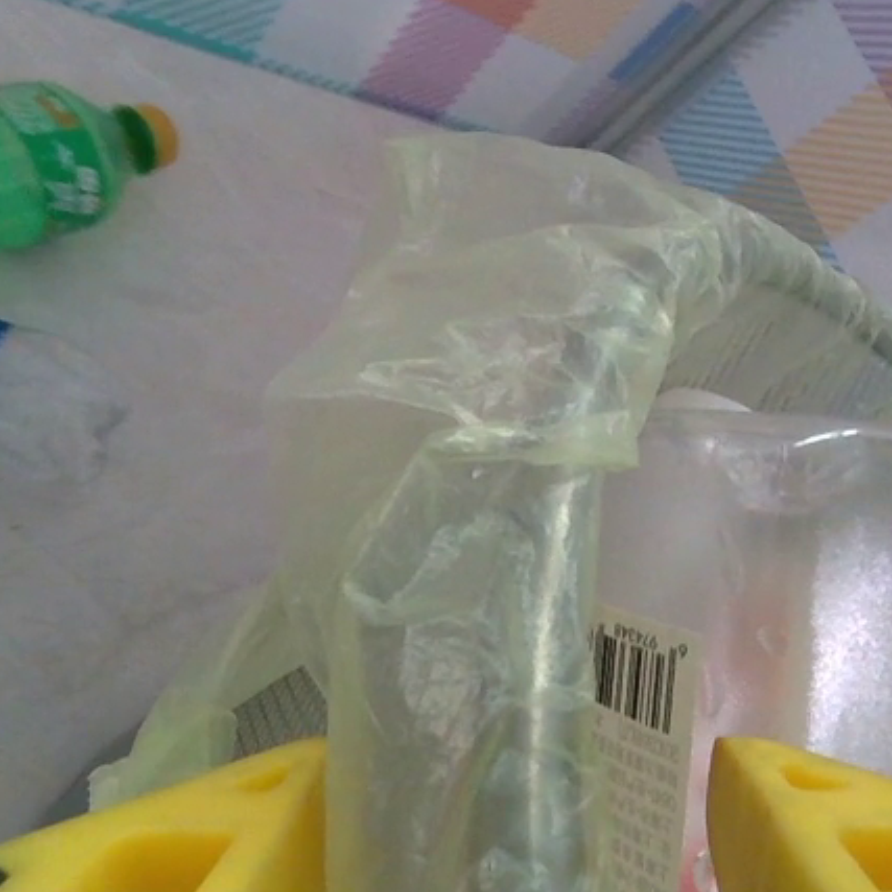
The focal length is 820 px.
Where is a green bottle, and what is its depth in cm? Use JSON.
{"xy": [17, 166], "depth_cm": 31.6}
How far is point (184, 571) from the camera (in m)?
0.352
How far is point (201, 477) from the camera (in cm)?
37.7
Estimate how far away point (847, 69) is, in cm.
64.6
